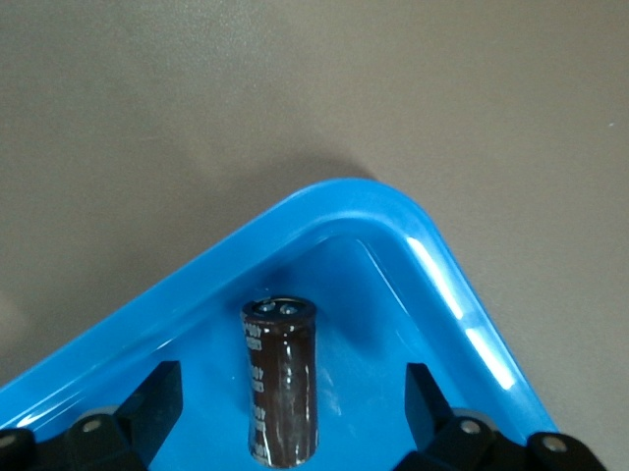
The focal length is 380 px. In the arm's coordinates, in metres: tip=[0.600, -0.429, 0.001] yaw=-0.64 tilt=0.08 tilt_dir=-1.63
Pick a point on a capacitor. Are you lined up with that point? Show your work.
Capacitor: pixel (280, 378)
Spot straight below the gripper: (293, 383)
Offset right in the picture ≈ -0.003 m
Offset up in the picture ≈ 0.016 m
Picture right, in the arm's axes = (cos(yaw), sin(yaw)) = (cos(-0.64), sin(-0.64)) = (0.802, -0.597)
Picture up, in the arm's axes = (-sin(yaw), cos(yaw)) = (0.597, 0.802)
Move = offset right × picture right + offset up × picture up = -0.003 × (0.802, -0.597) + 0.016 × (0.597, 0.802) = (0.007, 0.015) m
New position = tip + move = (0.600, -0.429) + (0.007, 0.015) = (0.607, -0.414) m
Length of the move = √(0.007² + 0.015²) = 0.017 m
Lined up (within 0.02 m)? 0.017 < 0.02, so yes
